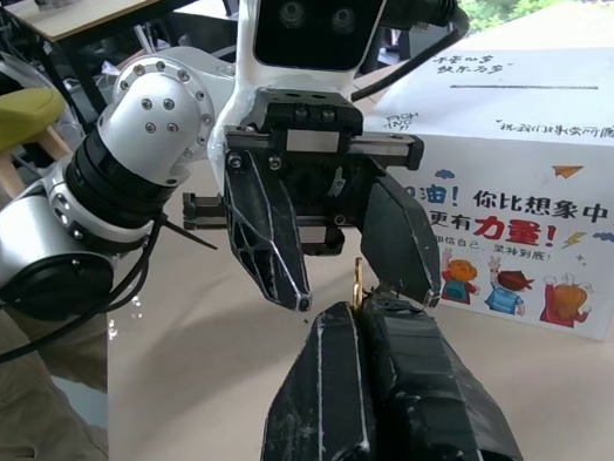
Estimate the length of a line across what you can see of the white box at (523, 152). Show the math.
Real size: about 18.2 cm
Opposite edges: (523, 51), (523, 320)
Apparent size = 320 - 51 = 269 px
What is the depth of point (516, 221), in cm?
26.6
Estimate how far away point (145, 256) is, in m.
0.319
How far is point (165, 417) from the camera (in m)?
0.334
